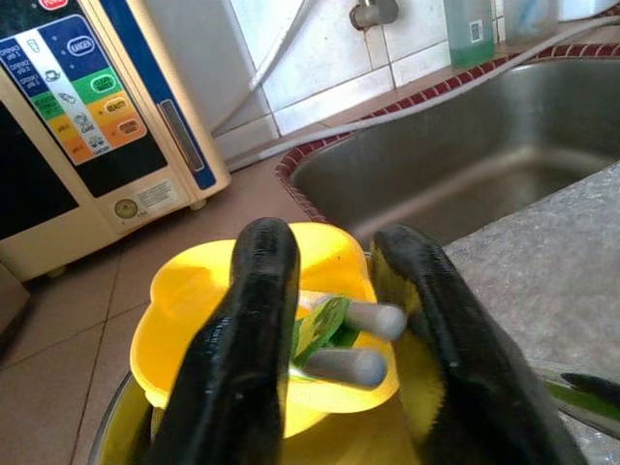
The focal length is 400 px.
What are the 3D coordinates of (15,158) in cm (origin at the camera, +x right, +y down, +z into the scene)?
(-24.4, -5.9, 31.8)

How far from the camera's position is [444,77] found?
57.3 centimetres

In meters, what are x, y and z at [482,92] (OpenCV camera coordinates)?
(0.232, -0.190, 0.535)

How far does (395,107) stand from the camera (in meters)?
0.528

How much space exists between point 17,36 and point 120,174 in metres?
0.121

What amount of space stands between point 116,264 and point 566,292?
1.196 feet

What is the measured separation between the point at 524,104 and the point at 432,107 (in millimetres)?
143

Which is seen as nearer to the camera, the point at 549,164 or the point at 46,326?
the point at 46,326

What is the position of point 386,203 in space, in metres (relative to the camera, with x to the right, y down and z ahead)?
(0.102, -0.038, 0.558)

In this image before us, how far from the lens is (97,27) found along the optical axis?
0.307 metres

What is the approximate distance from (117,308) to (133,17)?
235mm

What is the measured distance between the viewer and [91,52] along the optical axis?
311 mm

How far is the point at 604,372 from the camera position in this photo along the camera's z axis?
137 mm

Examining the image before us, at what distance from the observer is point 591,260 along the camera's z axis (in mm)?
177

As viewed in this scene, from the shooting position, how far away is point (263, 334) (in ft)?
0.207

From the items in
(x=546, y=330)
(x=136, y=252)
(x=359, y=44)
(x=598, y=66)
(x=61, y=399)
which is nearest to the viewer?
(x=546, y=330)

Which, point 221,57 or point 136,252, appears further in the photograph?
point 221,57

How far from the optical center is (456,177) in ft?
1.901

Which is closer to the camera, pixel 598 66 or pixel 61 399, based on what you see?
pixel 61 399

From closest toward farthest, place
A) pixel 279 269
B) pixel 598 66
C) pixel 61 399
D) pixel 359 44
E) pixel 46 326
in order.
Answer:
1. pixel 279 269
2. pixel 61 399
3. pixel 46 326
4. pixel 598 66
5. pixel 359 44

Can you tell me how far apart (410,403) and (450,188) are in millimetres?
542

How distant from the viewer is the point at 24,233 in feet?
1.120

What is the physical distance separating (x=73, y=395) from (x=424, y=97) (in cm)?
50.6
